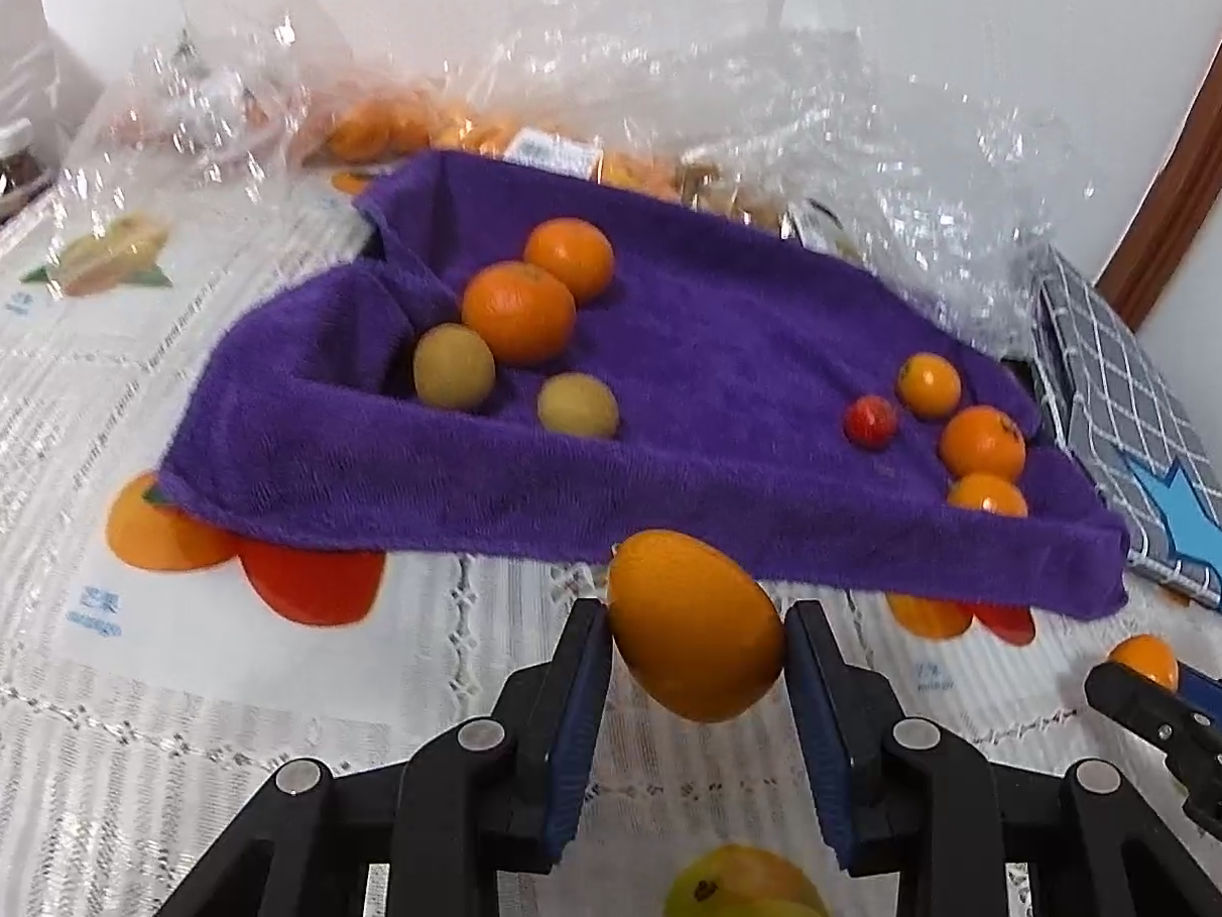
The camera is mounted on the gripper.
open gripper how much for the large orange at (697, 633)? About 4.1 cm
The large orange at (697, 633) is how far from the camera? About 11.0 cm
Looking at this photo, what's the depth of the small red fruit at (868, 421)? About 25.8 cm
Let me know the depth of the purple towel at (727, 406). About 25.0 cm
